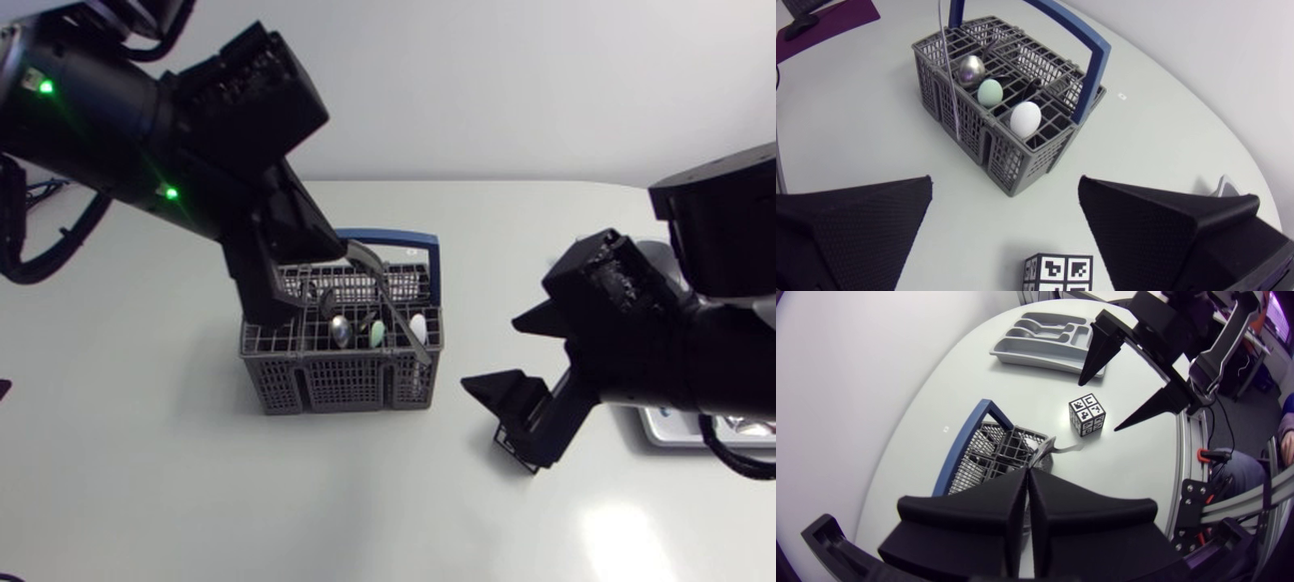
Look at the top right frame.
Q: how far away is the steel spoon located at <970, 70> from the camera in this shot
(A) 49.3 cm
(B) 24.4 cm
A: B
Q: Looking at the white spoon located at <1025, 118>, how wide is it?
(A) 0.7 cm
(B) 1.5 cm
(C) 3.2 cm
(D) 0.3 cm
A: C
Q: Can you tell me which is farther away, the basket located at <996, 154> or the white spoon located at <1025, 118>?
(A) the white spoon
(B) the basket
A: B
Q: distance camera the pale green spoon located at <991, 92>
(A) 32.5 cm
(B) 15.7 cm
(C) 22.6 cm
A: C
